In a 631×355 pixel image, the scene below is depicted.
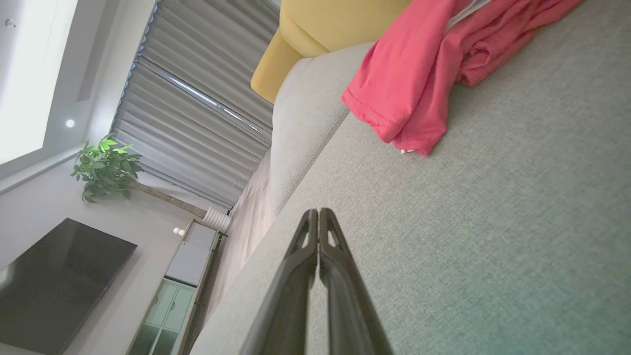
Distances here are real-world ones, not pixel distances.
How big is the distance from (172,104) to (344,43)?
3215 mm

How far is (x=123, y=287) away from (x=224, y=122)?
2.378 meters

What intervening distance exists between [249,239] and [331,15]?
1792mm

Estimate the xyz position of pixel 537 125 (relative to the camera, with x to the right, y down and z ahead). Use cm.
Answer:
(12.9, -4.1, 13.6)

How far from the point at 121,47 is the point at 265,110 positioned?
6.160 feet

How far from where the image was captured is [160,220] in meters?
3.141

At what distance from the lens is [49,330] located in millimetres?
1601

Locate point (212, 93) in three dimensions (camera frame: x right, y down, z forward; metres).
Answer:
(-1.430, -1.424, 3.328)

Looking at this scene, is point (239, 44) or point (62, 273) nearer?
point (62, 273)

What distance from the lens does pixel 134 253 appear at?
8.477 feet

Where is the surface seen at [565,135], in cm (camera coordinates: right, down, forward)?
(13.2, -3.2, 12.3)

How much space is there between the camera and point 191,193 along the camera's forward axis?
3964 millimetres

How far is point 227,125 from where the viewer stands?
355.2 centimetres

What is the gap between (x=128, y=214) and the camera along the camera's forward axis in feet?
9.613

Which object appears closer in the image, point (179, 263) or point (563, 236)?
point (563, 236)

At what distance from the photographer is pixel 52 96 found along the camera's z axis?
2428mm

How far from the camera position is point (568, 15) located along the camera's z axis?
14.7 cm

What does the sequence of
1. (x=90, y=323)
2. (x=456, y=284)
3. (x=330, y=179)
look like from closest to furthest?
(x=456, y=284) → (x=330, y=179) → (x=90, y=323)

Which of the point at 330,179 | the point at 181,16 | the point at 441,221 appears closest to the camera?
the point at 441,221

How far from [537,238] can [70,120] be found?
168.77 inches

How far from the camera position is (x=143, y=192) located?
3.188m

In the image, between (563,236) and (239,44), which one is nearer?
(563,236)

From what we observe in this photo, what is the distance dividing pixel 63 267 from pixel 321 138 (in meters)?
2.680
